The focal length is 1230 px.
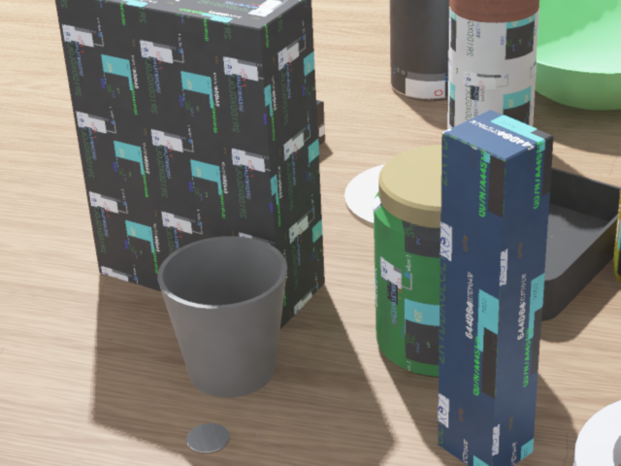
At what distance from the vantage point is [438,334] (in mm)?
745

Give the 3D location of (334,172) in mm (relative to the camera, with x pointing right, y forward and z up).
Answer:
(19, 999, 49)

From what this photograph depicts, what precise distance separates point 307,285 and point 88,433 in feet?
0.60

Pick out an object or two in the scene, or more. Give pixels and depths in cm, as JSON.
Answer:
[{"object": "box", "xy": [491, 286], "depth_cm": 62.5}]

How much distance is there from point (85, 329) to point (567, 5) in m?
0.58

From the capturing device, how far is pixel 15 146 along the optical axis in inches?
41.88

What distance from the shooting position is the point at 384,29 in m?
1.24

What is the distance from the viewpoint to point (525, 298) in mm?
640

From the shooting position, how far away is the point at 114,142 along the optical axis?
814 mm

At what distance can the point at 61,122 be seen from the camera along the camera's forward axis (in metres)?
1.10

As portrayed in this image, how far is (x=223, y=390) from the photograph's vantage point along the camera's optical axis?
0.76 metres

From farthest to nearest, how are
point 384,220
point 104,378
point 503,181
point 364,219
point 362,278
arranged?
1. point 364,219
2. point 362,278
3. point 104,378
4. point 384,220
5. point 503,181

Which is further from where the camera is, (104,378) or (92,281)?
(92,281)

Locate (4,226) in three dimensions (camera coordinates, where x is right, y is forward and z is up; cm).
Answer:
(-23.6, 95.0, 0.5)

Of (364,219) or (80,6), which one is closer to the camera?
(80,6)

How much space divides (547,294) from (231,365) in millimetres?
215

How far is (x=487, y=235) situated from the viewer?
61.2 centimetres

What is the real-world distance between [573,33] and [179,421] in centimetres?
60.3
